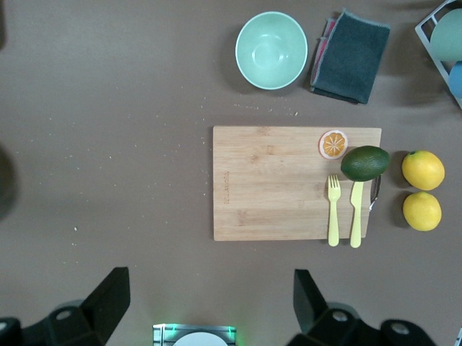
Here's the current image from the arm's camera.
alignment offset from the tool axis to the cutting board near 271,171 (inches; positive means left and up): [-3.6, 0.8]
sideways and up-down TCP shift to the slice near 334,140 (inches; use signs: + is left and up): [-8.3, 3.1]
